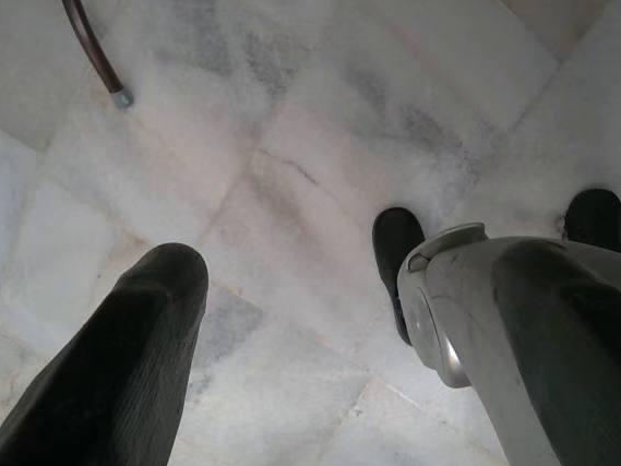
the spot at (179, 32) behind the spot at (176, 311) (depth):
51.6 cm
the spot at (66, 193) behind the spot at (424, 285) (depth):
33.9 cm
estimated depth of the spot at (366, 254):
59.5 cm
the spot at (4, 317) depth from viewpoint:
66.5 cm
distance from camera to the spot at (413, 455):
61.0 cm
estimated 3D distance, the spot at (176, 311) to the spot at (66, 193):
64.5 cm
